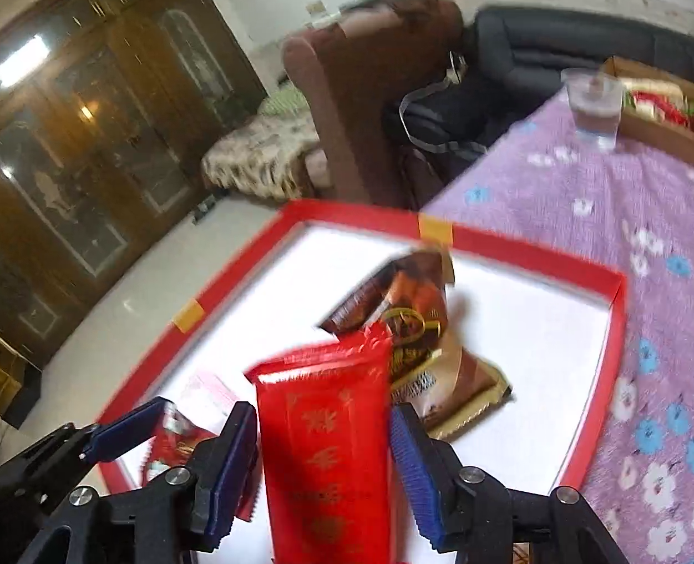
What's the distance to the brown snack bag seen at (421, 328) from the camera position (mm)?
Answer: roughly 140 millimeters
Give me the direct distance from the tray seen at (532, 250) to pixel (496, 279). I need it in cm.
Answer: roughly 3.0 centimeters
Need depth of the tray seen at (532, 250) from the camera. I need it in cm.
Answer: roughly 17.4 centimeters
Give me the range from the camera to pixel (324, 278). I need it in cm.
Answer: roughly 24.7 centimeters
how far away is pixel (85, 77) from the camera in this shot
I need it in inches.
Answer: roughly 66.4 inches
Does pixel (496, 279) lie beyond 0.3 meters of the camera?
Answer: no
